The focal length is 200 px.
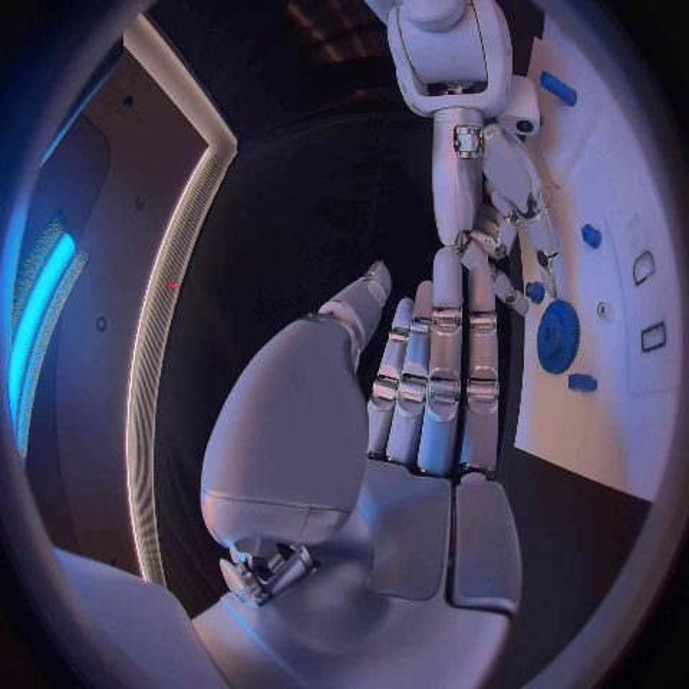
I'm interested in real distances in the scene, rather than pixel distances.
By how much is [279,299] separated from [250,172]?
0.953 m

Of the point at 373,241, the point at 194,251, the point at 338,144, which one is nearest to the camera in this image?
the point at 373,241

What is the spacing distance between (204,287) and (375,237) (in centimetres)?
95.0

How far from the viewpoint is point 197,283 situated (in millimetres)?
942

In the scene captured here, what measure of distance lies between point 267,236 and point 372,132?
0.603 m

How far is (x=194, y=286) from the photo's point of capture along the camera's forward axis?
952mm

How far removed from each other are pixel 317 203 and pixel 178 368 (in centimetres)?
104.5

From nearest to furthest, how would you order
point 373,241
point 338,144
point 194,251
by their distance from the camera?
1. point 373,241
2. point 338,144
3. point 194,251

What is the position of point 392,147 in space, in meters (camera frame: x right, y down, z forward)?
(0.174, -0.632, 0.616)

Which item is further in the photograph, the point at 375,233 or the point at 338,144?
the point at 338,144

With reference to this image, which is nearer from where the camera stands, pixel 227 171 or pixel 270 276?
pixel 270 276

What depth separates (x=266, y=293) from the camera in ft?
2.238

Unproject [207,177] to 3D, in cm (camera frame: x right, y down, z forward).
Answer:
(-110.6, -104.8, 106.3)

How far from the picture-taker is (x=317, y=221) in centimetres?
65.6

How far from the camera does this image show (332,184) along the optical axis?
0.677 metres

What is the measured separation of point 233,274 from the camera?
0.799m

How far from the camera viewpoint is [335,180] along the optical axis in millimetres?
677

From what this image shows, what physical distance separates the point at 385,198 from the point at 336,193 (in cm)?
20.2

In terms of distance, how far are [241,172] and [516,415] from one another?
5.590 ft

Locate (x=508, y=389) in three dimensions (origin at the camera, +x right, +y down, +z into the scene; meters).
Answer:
(0.242, 0.054, 0.234)

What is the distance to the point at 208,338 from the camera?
2.585 feet

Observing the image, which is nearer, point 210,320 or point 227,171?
point 210,320

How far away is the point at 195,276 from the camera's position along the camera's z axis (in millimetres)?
973
